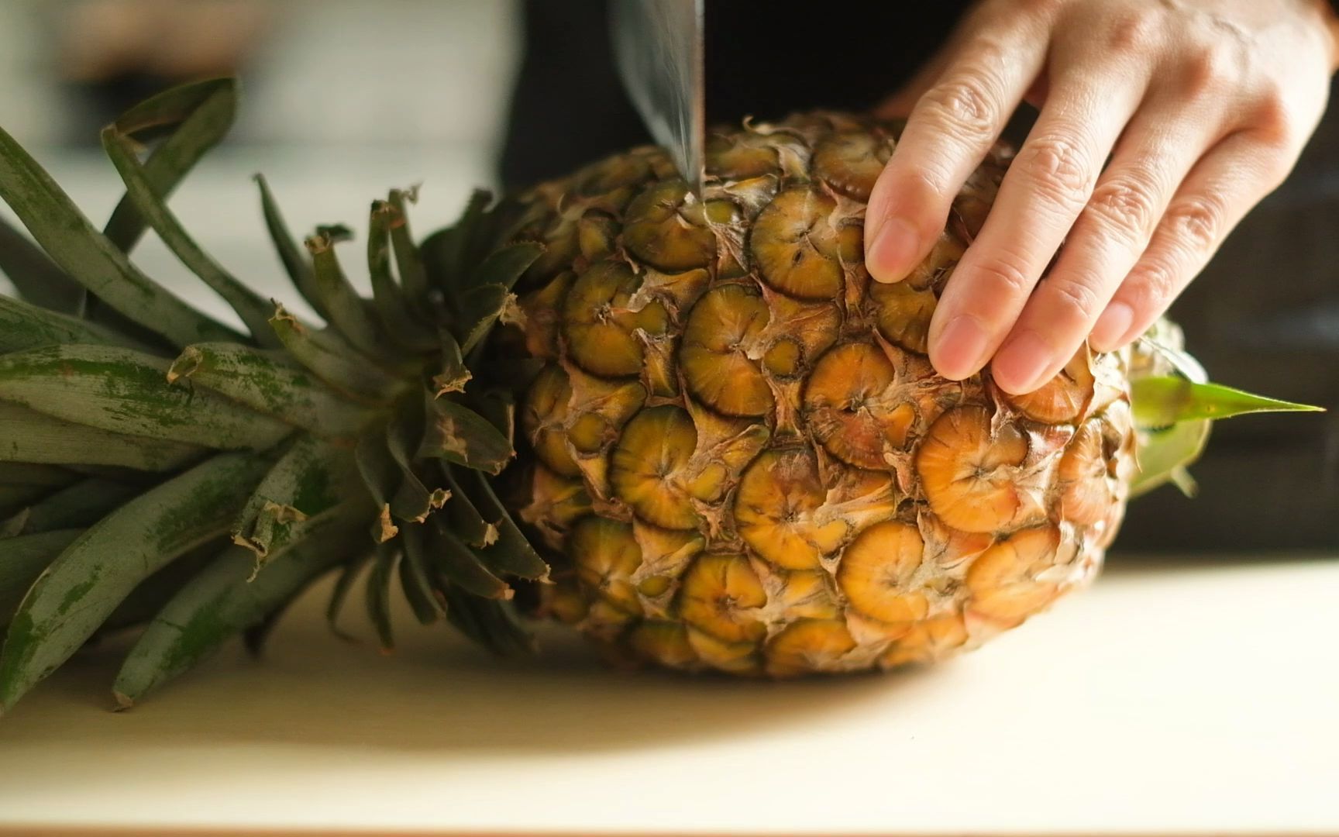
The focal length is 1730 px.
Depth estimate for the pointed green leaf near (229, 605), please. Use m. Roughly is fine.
0.37
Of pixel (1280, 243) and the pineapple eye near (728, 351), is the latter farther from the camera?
no
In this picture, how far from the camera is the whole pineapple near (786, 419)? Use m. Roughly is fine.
0.34
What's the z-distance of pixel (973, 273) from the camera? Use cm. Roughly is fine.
34
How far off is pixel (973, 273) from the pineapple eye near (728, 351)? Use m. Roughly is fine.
0.05
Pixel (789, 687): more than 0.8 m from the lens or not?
no
